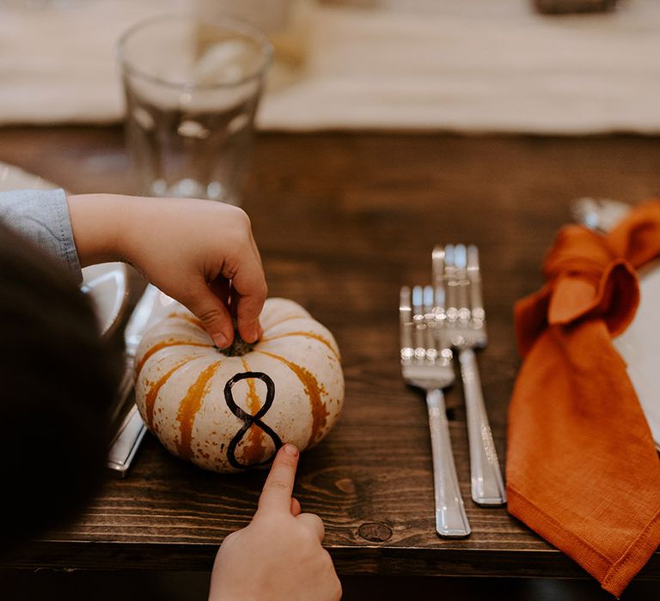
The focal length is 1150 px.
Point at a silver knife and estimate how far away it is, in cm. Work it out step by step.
Location: (132, 416)
Edge pixels: (119, 476), (149, 284)
Size in pixels = √((149 - 119)² + (476 - 284)²) = 194 px
Physical size ≈ 10.2 cm
Distance = focal length · physical size / size in pixels = 1150 · 10.2 / 194 = 60.5 cm
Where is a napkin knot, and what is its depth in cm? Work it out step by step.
Location: (580, 288)
Edge pixels: (516, 330), (625, 257)
Size in pixels = √((625 - 516)² + (330 - 257)²) = 131 px
Physical size ≈ 7.4 cm
Distance = focal length · physical size / size in pixels = 1150 · 7.4 / 131 = 65.0 cm
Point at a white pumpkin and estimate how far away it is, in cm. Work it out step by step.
Location: (238, 387)
Edge pixels: (137, 397), (343, 379)
Size in pixels = √((343 - 137)² + (397 - 379)²) = 207 px
Physical size ≈ 10.0 cm
Distance = focal length · physical size / size in pixels = 1150 · 10.0 / 207 = 55.6 cm
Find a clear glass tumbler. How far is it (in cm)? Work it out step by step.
Location: (192, 102)
Edge pixels: (190, 197), (193, 16)
Size in pixels = √((193 - 190)² + (197 - 16)²) = 181 px
Physical size ≈ 12.2 cm
Distance = focal length · physical size / size in pixels = 1150 · 12.2 / 181 = 77.5 cm
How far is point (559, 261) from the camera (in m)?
0.666
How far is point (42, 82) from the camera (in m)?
0.874
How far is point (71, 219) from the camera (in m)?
0.574
